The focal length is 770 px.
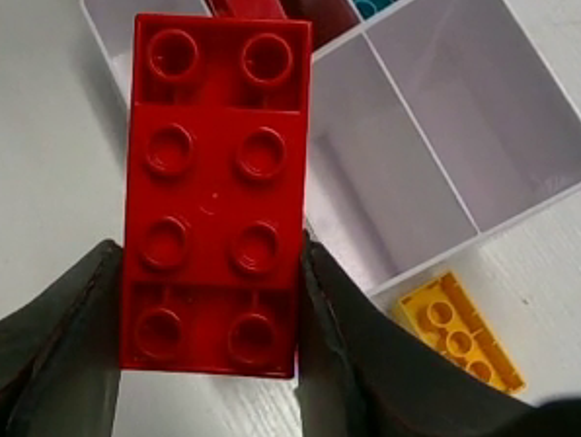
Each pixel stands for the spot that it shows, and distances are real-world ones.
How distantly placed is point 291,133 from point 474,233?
0.17 metres

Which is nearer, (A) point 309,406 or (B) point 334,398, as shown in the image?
(B) point 334,398

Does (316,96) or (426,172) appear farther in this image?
(316,96)

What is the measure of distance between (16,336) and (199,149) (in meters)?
0.05

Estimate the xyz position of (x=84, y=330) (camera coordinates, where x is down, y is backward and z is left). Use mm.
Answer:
(15, -105, 28)

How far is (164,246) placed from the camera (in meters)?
0.13

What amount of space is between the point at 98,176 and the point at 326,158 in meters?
0.12

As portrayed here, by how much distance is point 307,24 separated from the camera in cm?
13.0

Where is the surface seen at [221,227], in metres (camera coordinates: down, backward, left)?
(0.001, -0.132, 0.012)

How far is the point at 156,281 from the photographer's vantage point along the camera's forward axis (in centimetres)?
13.1

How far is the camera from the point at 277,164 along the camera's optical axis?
0.13 meters

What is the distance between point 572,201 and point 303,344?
332 millimetres

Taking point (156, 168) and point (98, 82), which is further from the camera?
point (98, 82)

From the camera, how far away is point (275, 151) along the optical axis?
0.433 ft

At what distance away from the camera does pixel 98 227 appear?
1.291 feet

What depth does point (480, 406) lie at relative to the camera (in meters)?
0.07

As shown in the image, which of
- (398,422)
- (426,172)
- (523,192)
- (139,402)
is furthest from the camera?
(139,402)

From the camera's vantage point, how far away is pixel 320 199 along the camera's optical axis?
15.78 inches

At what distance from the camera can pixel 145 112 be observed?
0.13 meters

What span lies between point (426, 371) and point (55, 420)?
0.04 m

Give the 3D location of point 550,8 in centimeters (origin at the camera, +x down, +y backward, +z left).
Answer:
(-12.4, -45.3, -15.4)

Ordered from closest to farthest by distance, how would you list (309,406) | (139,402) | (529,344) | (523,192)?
(309,406) → (523,192) → (139,402) → (529,344)

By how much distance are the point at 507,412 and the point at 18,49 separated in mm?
403
